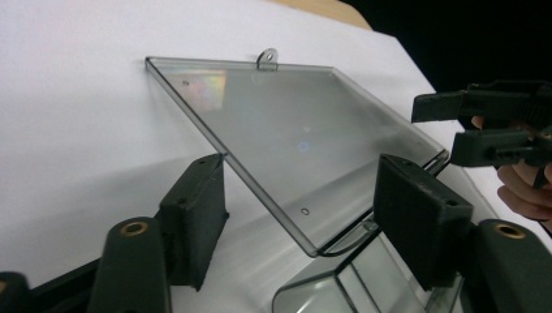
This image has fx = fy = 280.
From where the picture was taken, the point at (268,42) is about 9.2 inches away.
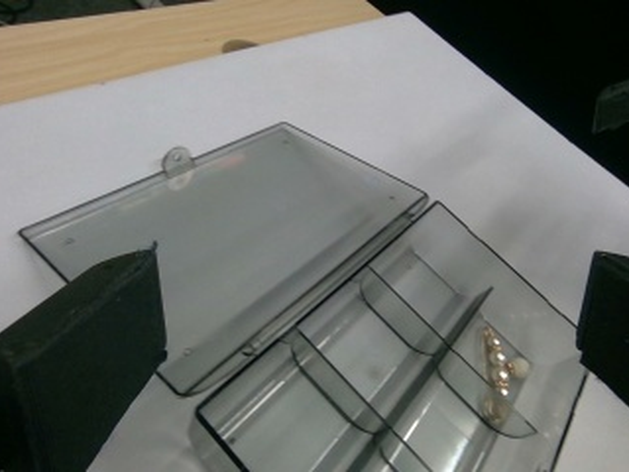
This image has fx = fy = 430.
From where the picture was taken, the point at (600,179) is about 17.5 inches away.
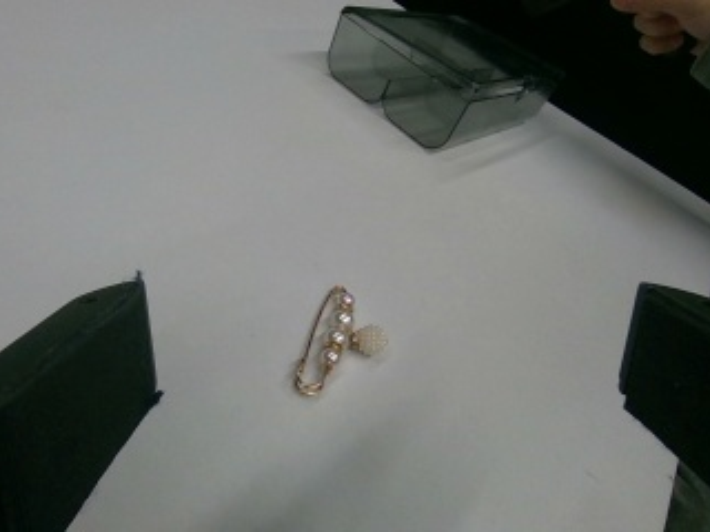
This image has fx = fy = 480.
From where the picture was taken, the point at (300,114) is about 12.4 inches away.
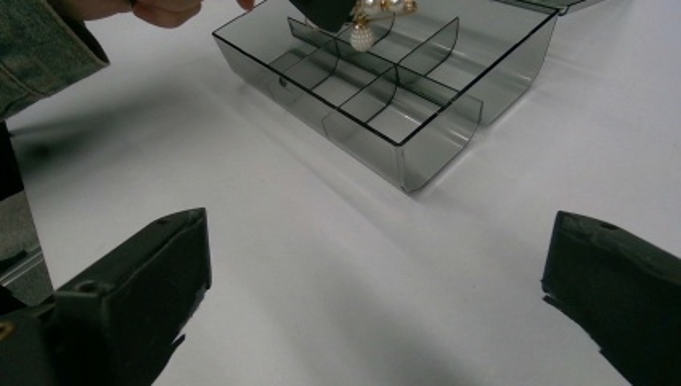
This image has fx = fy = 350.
From where the picture was taken, the point at (421,237) is about 6.8 inches away.
